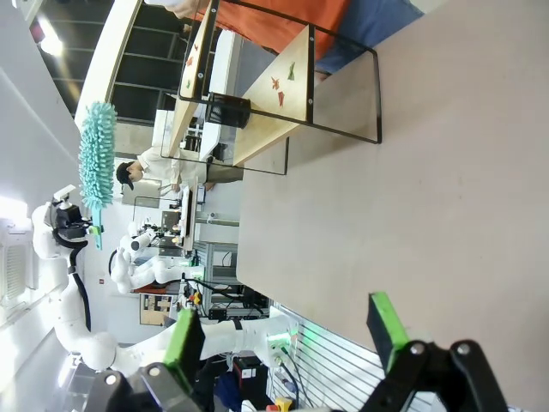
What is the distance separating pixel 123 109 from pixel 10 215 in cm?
317.3

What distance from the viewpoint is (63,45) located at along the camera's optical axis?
3760mm

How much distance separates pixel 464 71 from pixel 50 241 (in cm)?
109.5

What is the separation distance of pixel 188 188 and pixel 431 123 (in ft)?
7.226

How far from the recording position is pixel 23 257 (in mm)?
2319

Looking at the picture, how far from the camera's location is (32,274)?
245.1 cm

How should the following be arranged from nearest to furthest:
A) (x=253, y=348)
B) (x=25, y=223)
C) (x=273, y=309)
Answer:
(x=253, y=348)
(x=273, y=309)
(x=25, y=223)

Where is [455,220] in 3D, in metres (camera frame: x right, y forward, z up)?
(0.251, 0.379, -0.011)

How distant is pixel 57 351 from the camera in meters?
3.250

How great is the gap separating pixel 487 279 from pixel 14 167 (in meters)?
3.084

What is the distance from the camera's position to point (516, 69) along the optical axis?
11.01 inches

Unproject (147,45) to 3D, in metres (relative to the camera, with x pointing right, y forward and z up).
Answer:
(-2.219, 4.521, 2.921)

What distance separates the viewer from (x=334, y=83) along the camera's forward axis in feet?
2.254

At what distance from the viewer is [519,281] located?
277 millimetres

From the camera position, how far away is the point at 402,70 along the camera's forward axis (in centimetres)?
48.4

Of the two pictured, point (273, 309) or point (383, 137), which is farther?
point (273, 309)

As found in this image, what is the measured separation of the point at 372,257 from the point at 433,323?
0.173m

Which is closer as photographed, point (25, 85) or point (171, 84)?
point (25, 85)

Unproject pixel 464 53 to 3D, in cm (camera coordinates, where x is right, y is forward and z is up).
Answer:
(28.4, 35.8, 23.8)

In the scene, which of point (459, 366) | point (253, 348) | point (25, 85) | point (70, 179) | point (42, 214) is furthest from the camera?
point (70, 179)

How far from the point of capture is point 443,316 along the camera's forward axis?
37.6 cm

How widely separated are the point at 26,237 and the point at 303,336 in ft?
9.583

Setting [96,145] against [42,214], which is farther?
[42,214]
